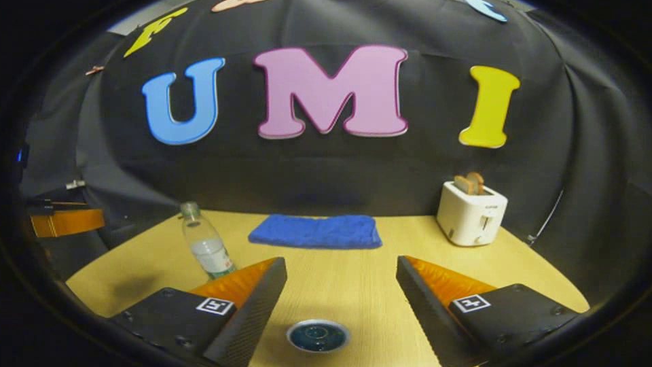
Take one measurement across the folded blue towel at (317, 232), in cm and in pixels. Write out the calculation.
Real size ≈ 35.7 cm
Endpoints: (251, 231), (378, 233)
Size in pixels = √((378 - 251)² + (233 - 231)²) = 127 px
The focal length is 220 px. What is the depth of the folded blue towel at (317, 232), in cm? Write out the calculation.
Depth = focal length × real size / size in pixels = 220 × 35.7 / 127 = 61.8 cm
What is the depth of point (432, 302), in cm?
8.3
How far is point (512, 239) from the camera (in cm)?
48.0
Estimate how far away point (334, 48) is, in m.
0.47
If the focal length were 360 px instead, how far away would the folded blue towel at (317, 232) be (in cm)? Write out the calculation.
Depth = focal length × real size / size in pixels = 360 × 35.7 / 127 = 101.2 cm
